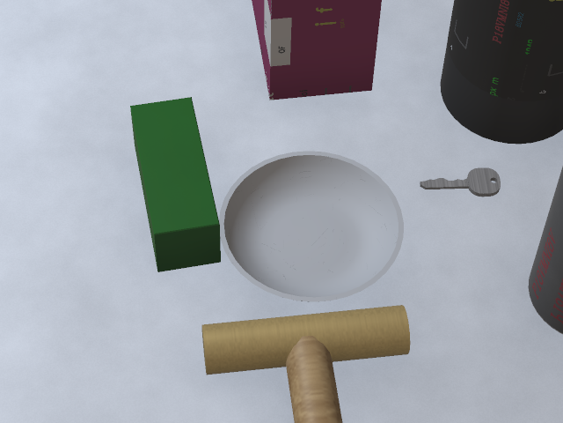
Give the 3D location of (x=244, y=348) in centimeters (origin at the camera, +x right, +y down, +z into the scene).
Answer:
(-2.0, 7.2, 71.5)

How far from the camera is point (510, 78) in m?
0.786

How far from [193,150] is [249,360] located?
133 millimetres

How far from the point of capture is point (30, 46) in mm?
872

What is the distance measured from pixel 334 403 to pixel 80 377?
14.0 centimetres

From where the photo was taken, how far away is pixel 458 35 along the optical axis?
0.796 meters

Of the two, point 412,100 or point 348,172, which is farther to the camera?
point 412,100

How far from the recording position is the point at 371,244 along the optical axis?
77.7 cm

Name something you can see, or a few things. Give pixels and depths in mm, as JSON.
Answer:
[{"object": "block", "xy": [176, 184], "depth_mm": 760}, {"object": "key", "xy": [472, 182], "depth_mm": 809}]

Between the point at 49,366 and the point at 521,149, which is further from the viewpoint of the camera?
the point at 521,149

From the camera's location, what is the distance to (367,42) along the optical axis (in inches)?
32.18

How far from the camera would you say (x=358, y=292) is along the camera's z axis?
74.0 cm

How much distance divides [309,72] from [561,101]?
154mm

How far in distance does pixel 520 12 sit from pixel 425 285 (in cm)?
16.2

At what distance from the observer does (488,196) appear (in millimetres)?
807

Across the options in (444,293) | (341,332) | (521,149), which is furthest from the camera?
(521,149)

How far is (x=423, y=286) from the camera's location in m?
0.768

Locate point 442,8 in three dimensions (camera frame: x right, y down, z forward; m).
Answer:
(0.108, -0.135, 0.899)
